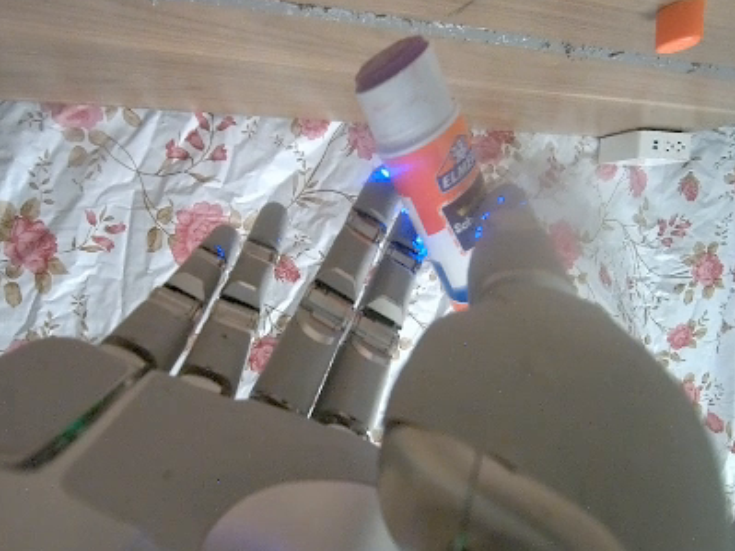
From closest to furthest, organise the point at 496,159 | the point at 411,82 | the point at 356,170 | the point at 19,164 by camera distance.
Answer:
1. the point at 411,82
2. the point at 19,164
3. the point at 356,170
4. the point at 496,159

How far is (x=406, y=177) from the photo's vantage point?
13.0 cm

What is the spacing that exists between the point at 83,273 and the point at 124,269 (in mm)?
45

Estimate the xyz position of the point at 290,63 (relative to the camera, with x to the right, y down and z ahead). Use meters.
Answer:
(-0.073, -0.177, 0.381)

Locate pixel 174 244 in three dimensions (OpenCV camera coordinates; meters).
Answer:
(-0.248, -0.037, 0.501)

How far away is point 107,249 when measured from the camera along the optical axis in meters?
0.472

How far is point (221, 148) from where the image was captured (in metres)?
0.521

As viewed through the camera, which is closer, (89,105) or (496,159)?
(89,105)

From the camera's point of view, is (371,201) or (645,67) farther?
(645,67)

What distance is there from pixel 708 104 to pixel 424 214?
689mm

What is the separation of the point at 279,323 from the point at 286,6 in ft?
1.216

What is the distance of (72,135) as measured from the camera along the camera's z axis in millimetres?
448

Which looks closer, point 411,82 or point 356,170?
point 411,82

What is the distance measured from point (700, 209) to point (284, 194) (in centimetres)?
80.5

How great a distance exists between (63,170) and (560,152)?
2.500 feet

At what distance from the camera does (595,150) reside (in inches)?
32.08

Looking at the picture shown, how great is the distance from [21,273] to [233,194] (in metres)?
0.263

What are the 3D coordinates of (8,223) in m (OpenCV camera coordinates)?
(-0.411, -0.055, 0.427)

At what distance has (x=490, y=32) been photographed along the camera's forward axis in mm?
359

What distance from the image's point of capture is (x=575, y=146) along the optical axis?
0.791 meters

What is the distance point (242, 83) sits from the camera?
1.381 ft

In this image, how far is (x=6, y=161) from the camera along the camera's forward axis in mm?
418

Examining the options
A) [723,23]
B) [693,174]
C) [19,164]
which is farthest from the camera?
[693,174]
